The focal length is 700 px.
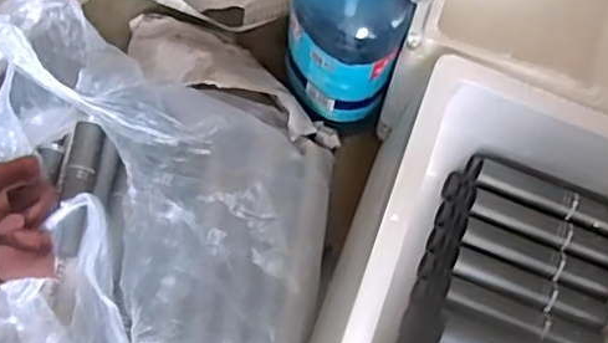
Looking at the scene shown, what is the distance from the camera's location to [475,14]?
0.80 meters

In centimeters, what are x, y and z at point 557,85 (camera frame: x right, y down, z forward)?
(19.2, -6.4, 56.5)

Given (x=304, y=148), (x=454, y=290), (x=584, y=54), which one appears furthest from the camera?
(x=584, y=54)

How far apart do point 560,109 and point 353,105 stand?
18.7cm

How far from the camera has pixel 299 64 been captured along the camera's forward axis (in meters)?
0.67

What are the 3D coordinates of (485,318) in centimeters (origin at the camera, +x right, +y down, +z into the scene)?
(13.7, 11.3, 54.1)

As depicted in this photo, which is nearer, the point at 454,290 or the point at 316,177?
the point at 454,290

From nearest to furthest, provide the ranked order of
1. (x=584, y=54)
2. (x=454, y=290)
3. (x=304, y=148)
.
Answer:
(x=454, y=290), (x=304, y=148), (x=584, y=54)

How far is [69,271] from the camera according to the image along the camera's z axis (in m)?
0.62

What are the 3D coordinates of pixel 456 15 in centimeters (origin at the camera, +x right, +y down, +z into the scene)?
(16.4, -16.8, 80.1)

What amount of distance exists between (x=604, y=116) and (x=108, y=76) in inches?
16.36

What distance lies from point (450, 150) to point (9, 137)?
1.320 ft

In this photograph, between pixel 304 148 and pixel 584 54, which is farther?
pixel 584 54

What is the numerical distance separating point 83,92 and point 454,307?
372 mm

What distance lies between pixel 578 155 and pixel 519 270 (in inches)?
4.03

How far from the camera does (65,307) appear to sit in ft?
1.96

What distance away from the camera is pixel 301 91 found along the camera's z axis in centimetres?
69.1

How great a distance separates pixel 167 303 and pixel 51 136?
20.7cm

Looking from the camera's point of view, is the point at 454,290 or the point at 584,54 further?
the point at 584,54

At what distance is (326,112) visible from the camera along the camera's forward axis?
685 mm

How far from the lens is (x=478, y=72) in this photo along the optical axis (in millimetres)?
553

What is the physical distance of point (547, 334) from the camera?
0.54 m

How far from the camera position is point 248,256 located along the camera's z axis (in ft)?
1.89
